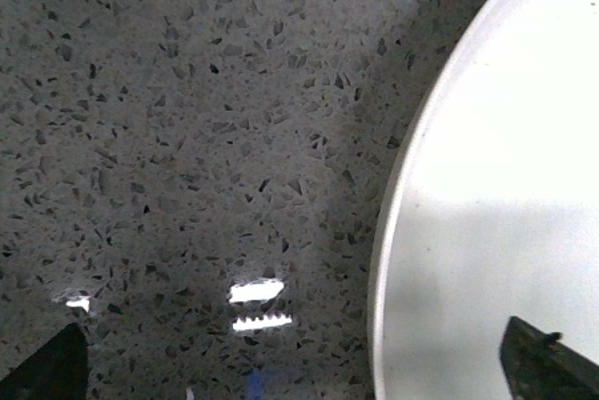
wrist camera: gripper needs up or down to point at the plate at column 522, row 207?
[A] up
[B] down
A
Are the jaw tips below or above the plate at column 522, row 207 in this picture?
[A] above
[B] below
B
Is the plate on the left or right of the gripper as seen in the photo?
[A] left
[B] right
B
